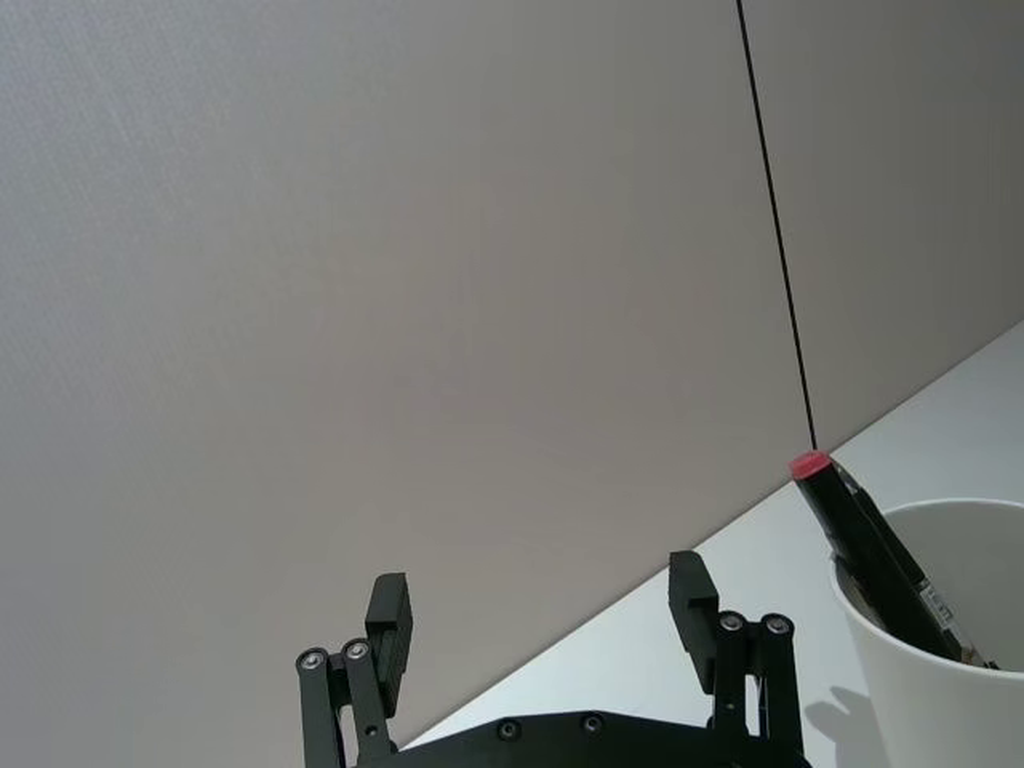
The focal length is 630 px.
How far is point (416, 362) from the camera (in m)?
0.33
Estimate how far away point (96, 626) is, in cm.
27.5
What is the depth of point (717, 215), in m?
0.42
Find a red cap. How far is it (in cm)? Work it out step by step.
Location: (812, 463)
Opposite edges: (790, 473), (827, 454)
Span in pixels = √((827 − 790)² + (473 − 454)²) = 42 px
Real span ≈ 1.4 cm
Depth = focal length × real span / span in pixels = 630 × 1.4 / 42 = 21.0 cm
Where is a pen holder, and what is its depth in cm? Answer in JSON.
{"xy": [948, 712], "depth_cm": 18.3}
